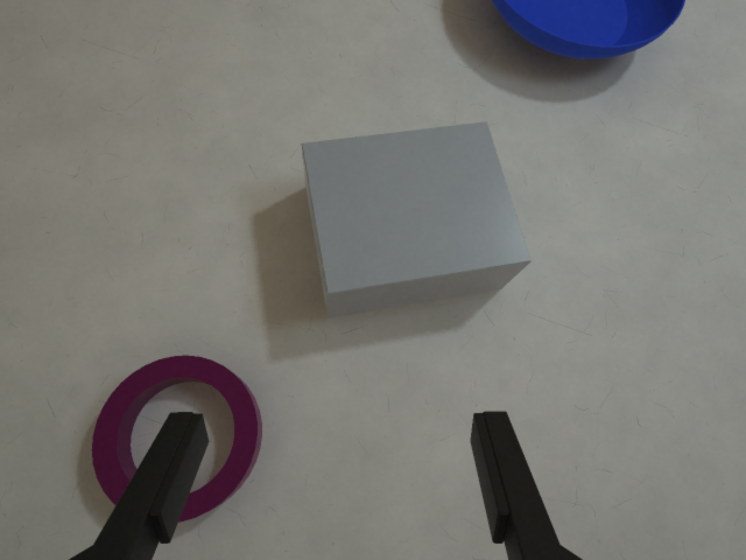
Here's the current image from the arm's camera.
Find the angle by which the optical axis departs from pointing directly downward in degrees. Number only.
19
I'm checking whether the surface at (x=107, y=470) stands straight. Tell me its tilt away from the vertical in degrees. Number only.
90
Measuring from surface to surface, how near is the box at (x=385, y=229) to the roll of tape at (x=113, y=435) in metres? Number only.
0.08
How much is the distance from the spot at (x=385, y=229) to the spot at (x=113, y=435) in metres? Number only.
0.23
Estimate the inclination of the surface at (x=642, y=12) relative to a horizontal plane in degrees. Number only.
42
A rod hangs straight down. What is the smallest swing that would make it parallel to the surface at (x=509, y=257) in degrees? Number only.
89
